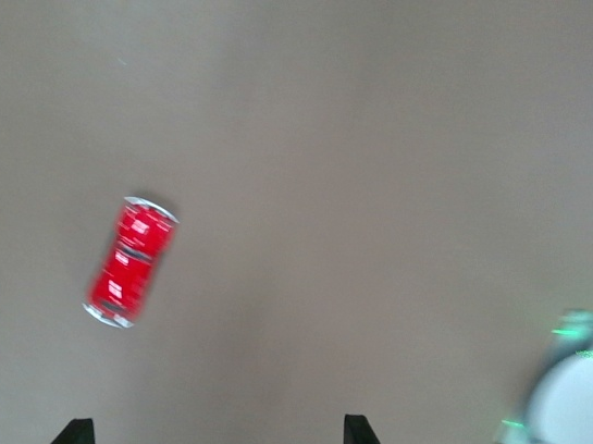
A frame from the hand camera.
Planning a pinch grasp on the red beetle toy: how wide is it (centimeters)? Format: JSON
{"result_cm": 4.1}
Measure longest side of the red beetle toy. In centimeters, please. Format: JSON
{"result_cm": 12.0}
